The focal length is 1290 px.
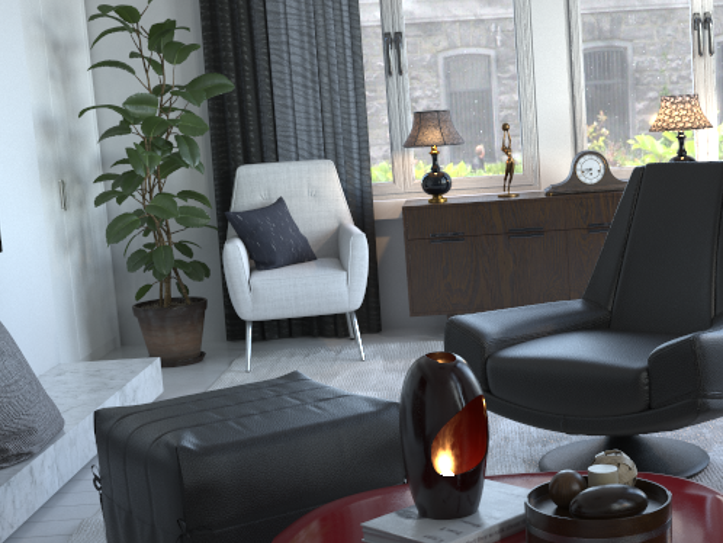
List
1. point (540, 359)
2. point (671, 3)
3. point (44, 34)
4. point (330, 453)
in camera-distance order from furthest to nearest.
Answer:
point (671, 3)
point (44, 34)
point (540, 359)
point (330, 453)

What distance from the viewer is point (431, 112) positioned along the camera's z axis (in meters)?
5.52

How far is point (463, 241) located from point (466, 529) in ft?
11.3

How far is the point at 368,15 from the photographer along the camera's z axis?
5.94 meters

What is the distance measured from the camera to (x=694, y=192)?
3.69 meters

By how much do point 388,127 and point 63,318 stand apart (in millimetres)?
1698

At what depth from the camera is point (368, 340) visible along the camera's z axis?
5836 mm

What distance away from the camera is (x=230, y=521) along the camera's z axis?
2731mm

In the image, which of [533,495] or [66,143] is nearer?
[533,495]

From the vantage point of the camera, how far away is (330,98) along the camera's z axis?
5.83 meters

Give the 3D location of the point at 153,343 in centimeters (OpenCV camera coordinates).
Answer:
(-88, 31, 558)

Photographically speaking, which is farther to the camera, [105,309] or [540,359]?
[105,309]

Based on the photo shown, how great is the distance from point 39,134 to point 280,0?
4.11ft

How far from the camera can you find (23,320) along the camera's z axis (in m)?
4.69

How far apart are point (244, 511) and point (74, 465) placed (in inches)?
52.1

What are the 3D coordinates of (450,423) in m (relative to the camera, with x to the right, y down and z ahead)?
(0.16, 0.27, 2.28)

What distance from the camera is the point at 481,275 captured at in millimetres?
5538

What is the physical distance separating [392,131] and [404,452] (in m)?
3.90

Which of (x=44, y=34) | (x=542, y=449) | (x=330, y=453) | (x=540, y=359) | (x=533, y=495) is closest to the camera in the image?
(x=533, y=495)

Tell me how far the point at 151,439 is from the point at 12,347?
1.11 meters

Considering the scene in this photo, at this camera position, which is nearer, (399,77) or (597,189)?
(597,189)

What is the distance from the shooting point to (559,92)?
5.89m

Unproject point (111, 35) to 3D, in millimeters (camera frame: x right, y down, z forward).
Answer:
(-1135, -1077, 6039)
